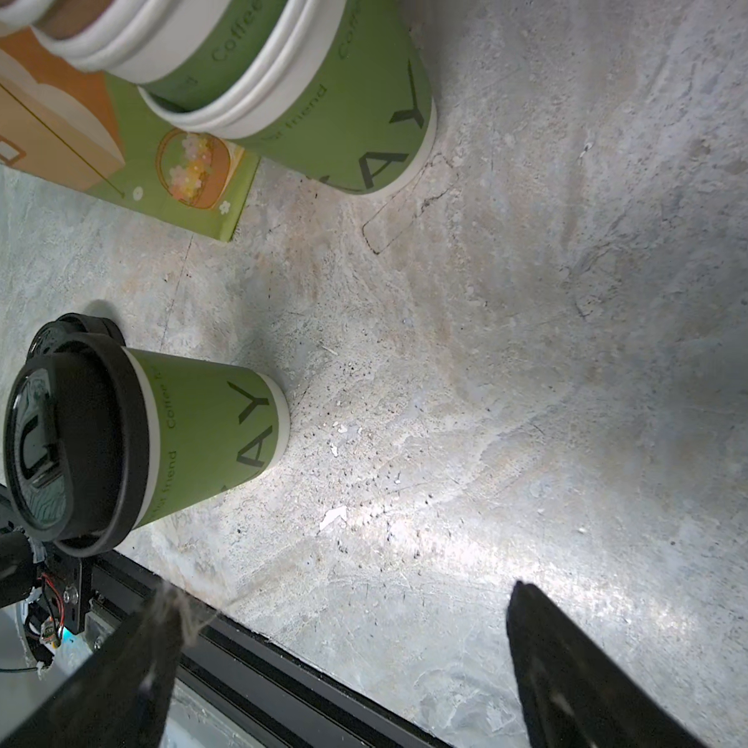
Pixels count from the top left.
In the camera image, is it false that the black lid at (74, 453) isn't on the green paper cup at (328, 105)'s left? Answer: Yes.
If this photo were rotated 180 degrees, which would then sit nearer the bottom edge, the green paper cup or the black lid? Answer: The green paper cup.
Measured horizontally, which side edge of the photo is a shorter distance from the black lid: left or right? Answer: Left.
